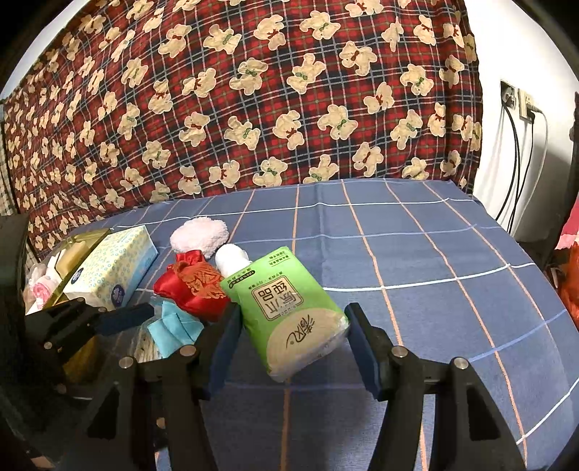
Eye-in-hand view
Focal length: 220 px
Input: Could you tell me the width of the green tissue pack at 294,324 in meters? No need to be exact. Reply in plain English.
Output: Probably around 0.05m.
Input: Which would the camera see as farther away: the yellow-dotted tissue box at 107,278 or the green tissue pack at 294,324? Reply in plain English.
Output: The more distant is the yellow-dotted tissue box.
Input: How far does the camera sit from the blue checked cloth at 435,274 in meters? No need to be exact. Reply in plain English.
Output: It's about 0.20m away.
